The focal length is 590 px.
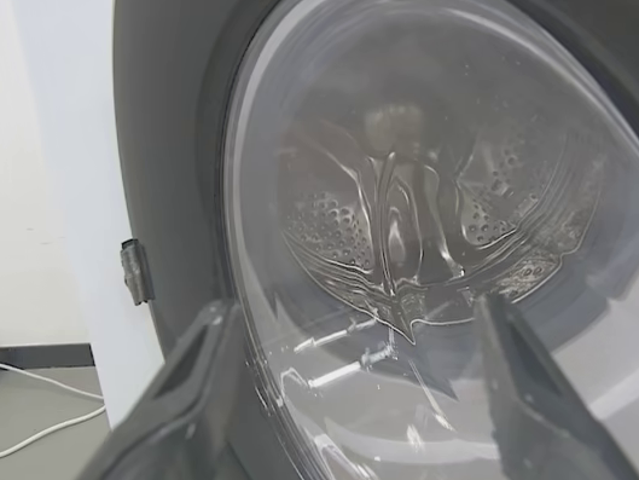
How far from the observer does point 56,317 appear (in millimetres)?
1183

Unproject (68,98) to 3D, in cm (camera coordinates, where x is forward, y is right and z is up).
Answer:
(43.3, -17.4, 9.7)

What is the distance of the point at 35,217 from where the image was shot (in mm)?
1108

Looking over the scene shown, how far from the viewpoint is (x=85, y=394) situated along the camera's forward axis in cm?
111.6

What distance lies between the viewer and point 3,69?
1.02 meters

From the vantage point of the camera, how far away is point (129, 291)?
449 millimetres

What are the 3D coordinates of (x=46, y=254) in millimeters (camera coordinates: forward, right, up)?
(1134, -502, -30)

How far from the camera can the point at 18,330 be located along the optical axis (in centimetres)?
119.8

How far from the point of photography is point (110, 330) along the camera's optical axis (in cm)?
49.5

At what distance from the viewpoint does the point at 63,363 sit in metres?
1.22

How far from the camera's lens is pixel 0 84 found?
1.03m
